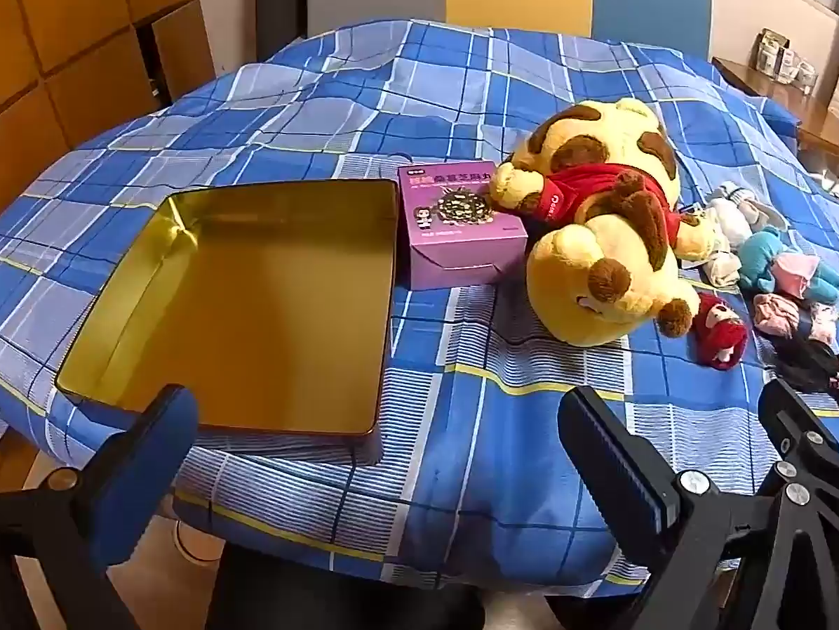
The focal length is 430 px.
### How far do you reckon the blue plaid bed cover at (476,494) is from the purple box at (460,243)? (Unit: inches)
My estimate is 7.8 inches.

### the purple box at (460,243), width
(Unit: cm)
10.0 centimeters

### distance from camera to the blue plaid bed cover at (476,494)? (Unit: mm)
255 millimeters from the camera.

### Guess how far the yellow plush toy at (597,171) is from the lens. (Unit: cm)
Depth: 32.5 centimeters.

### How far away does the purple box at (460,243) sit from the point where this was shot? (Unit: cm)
About 35.3 centimeters from the camera.

